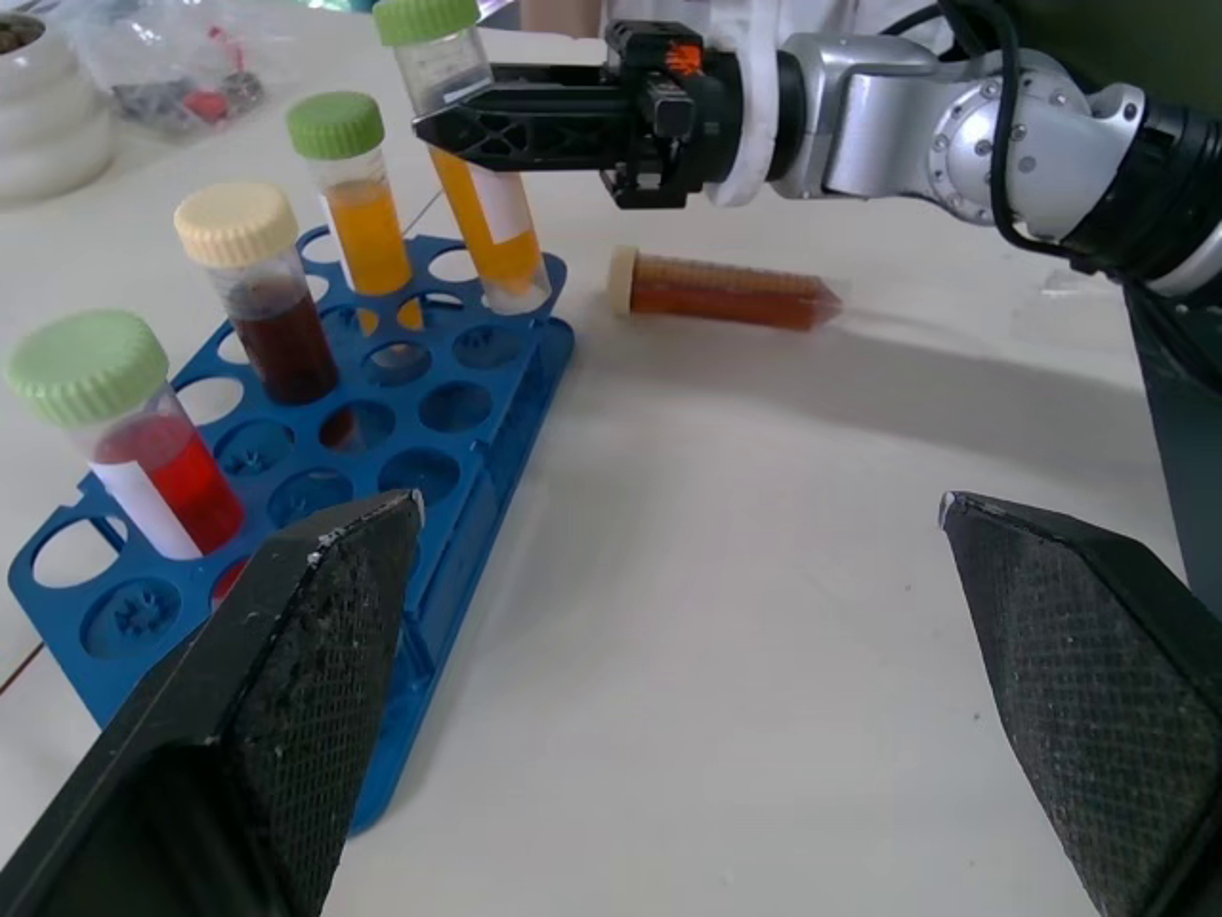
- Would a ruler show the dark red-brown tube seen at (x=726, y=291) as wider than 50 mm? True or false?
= false
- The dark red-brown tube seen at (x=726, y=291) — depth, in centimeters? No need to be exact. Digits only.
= 37
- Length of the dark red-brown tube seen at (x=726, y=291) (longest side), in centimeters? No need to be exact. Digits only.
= 11
